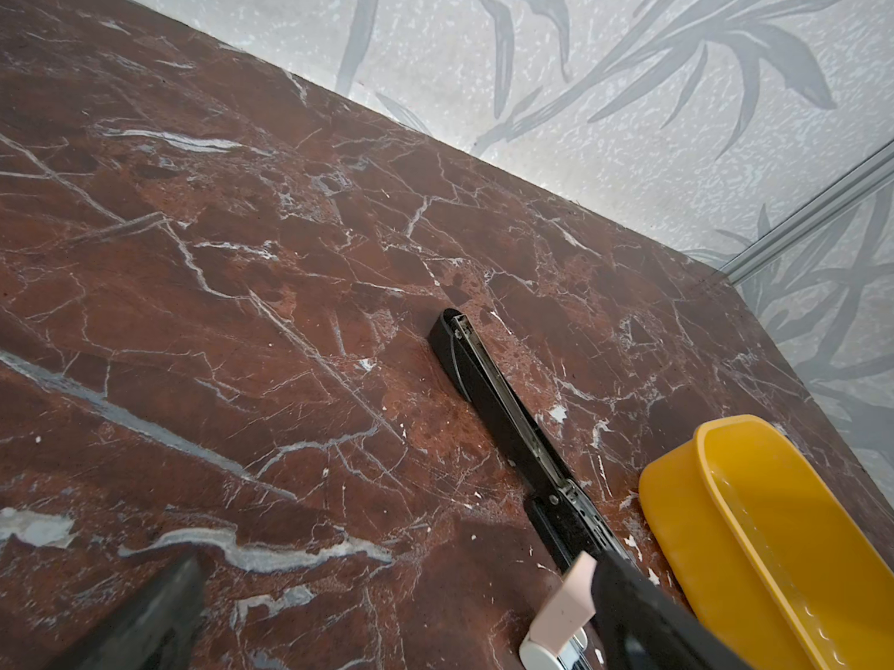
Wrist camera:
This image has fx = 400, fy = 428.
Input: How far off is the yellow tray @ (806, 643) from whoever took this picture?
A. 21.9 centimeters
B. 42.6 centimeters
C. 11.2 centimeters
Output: A
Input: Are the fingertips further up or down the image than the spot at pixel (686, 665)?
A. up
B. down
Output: A
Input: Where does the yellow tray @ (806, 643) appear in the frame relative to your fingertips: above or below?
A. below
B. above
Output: A
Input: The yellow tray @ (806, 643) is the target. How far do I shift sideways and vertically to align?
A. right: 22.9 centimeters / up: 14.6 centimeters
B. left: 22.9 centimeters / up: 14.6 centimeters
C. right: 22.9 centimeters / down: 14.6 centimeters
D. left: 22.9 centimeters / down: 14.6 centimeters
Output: C
